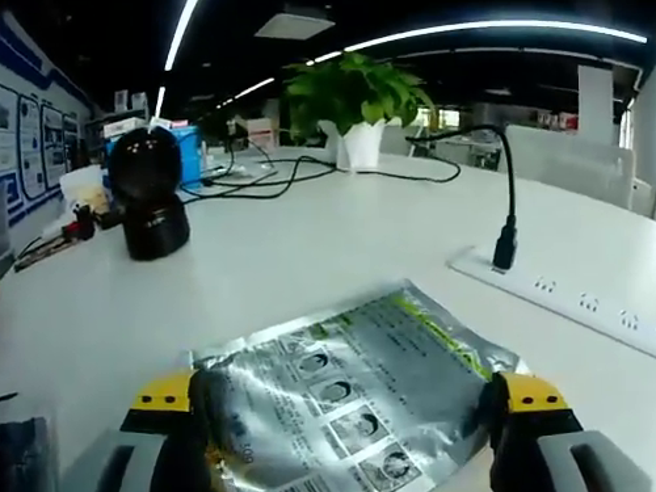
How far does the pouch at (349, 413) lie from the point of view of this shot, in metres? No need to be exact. Somewhere near 0.10 metres.
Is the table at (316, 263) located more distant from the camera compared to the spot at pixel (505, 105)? Nope.
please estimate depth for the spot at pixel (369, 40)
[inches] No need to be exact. Depth: 138 inches.
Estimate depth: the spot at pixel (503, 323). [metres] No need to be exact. Close to 0.14 metres.
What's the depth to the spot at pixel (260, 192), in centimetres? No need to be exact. It's about 49 centimetres away.
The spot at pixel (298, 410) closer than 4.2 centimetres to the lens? Nope.
